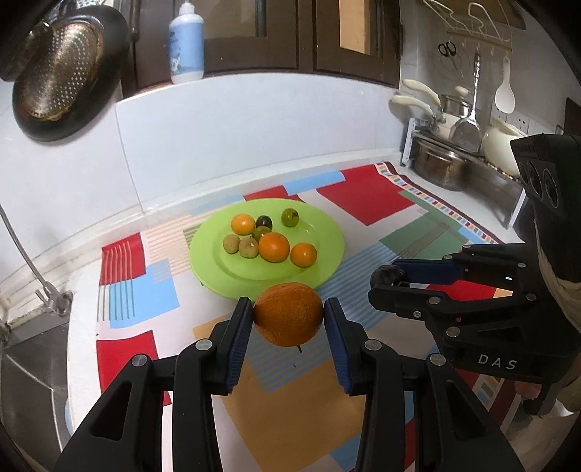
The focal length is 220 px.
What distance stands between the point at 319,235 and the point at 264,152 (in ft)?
0.66

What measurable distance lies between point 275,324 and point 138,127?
0.35 m

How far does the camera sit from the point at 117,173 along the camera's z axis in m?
0.27

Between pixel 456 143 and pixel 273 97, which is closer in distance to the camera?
pixel 273 97

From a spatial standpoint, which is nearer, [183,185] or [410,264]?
[410,264]

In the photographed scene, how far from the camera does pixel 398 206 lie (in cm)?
41.8

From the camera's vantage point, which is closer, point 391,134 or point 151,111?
point 151,111

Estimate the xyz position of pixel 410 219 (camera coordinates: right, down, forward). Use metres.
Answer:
(0.237, -0.053, 0.385)

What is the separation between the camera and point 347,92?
0.40m

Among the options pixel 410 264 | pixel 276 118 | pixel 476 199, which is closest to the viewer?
pixel 410 264

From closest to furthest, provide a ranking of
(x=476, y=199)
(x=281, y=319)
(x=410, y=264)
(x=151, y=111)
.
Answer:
1. (x=281, y=319)
2. (x=410, y=264)
3. (x=151, y=111)
4. (x=476, y=199)

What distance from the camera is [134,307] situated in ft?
0.77

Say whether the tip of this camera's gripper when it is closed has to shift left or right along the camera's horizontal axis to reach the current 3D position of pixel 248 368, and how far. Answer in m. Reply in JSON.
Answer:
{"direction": "left", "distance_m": 0.037}

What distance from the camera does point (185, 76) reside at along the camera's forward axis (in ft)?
0.82

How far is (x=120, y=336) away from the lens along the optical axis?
0.20 metres

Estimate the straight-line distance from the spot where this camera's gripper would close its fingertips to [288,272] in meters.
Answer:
0.15

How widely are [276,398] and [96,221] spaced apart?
1.299 ft

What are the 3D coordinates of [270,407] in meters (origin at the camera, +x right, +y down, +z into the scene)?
(-0.016, 0.144, 0.160)

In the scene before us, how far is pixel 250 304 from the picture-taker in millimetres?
115

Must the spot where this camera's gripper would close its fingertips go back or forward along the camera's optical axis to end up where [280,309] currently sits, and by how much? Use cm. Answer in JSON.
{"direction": "back", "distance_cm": 1.9}

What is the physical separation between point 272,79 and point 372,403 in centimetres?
43.7

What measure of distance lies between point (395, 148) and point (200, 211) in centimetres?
59.5

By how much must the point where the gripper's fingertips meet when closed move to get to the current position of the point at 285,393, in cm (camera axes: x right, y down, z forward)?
(-0.2, 9.9, 4.0)

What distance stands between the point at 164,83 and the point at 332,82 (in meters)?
0.33

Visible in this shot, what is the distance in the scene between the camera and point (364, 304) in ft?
0.81

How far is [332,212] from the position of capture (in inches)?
15.61

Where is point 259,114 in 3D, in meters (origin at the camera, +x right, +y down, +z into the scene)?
(-0.052, -0.237, 0.349)
